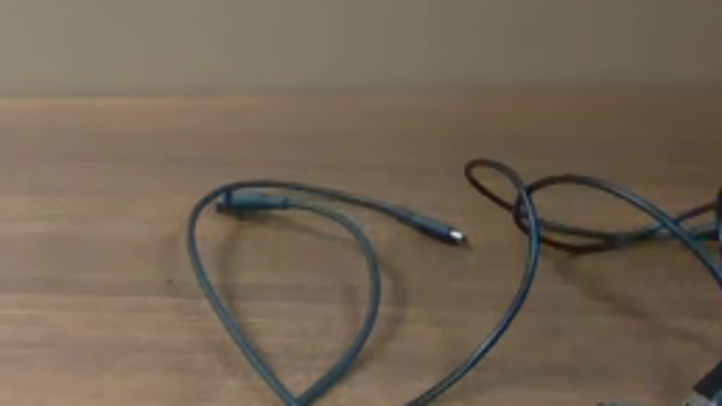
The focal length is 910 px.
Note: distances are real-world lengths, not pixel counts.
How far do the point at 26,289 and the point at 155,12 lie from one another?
24.4cm

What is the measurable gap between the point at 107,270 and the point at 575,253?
22.8 centimetres

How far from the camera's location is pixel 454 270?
0.455 metres

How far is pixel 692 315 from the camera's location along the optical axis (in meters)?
0.436

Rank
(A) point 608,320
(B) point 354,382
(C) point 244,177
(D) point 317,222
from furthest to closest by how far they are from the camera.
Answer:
(C) point 244,177
(D) point 317,222
(A) point 608,320
(B) point 354,382

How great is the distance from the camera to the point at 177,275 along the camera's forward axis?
17.29 inches

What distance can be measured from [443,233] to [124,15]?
0.882 feet

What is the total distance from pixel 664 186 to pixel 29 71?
0.407 m

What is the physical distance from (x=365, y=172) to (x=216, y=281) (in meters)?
0.134

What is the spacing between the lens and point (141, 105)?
604 millimetres

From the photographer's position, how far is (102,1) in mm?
587

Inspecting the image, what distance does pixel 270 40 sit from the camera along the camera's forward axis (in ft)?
2.017

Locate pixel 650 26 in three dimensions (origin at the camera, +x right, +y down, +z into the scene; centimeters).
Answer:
(18.5, -11.7, 63.6)

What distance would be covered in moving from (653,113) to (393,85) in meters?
0.162

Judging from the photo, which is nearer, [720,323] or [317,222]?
[720,323]

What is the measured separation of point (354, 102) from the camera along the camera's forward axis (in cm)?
61.7

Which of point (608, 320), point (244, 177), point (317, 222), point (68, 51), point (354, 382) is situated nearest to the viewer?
point (354, 382)

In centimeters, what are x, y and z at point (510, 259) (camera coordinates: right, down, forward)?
(6.9, 2.6, 46.7)

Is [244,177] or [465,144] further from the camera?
[465,144]

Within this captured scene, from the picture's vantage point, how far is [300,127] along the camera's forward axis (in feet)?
1.921

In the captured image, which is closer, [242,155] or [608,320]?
[608,320]

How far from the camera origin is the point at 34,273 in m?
0.434

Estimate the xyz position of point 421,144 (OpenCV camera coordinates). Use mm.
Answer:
(34, -36, 567)
